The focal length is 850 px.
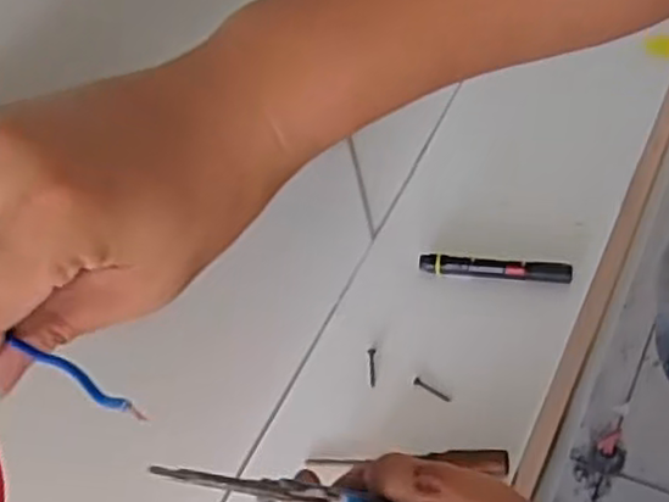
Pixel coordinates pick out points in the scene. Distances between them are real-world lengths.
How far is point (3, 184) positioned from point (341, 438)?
431 millimetres

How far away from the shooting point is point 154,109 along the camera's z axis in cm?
30.0

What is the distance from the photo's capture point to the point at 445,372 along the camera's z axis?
679mm

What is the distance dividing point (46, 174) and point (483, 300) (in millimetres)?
494

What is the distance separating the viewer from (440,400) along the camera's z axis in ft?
2.174

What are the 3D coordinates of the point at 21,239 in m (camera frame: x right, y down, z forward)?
(-0.091, -0.003, 0.270)

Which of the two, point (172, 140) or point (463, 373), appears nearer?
point (172, 140)

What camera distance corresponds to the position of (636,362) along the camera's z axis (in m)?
0.837

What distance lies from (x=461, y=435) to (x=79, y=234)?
434 millimetres

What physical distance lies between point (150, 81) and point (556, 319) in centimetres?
46.0

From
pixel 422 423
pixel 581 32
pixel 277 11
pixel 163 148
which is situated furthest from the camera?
pixel 422 423

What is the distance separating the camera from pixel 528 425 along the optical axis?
63.9 cm

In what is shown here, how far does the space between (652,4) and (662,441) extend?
56.6 cm

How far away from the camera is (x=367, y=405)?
26.52 inches

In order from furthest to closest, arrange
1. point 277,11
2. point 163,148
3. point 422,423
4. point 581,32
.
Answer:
point 422,423 > point 581,32 > point 277,11 > point 163,148

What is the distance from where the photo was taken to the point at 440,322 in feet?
2.321

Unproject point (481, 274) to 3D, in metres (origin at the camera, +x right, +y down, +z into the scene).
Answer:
(0.126, 0.020, 0.716)

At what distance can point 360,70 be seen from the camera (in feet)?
1.030

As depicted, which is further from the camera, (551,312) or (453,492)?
(551,312)

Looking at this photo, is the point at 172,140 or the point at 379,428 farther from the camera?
the point at 379,428

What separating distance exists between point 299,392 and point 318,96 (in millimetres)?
411

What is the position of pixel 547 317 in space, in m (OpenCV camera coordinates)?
(0.178, 0.055, 0.688)

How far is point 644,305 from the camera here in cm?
87.1
